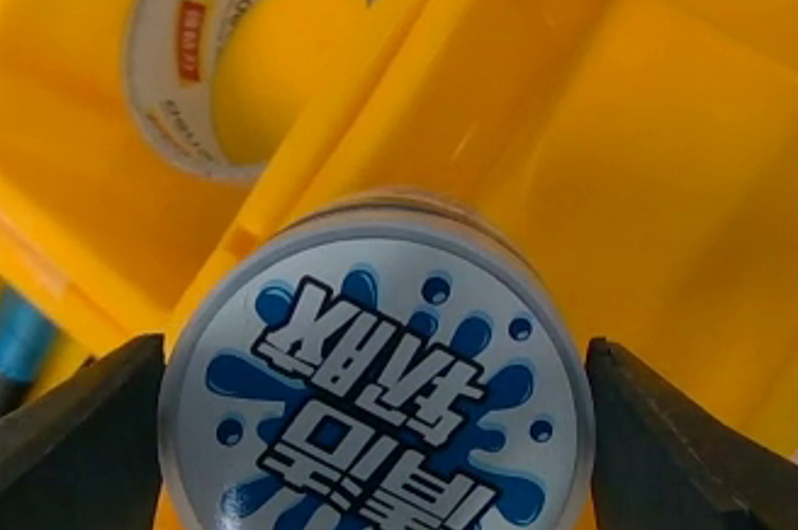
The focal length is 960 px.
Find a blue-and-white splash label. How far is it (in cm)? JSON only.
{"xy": [373, 433], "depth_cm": 13.5}
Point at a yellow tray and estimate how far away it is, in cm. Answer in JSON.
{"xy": [735, 130], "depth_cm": 26.4}
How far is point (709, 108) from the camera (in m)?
0.27
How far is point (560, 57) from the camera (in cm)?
26.6
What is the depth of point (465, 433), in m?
0.13
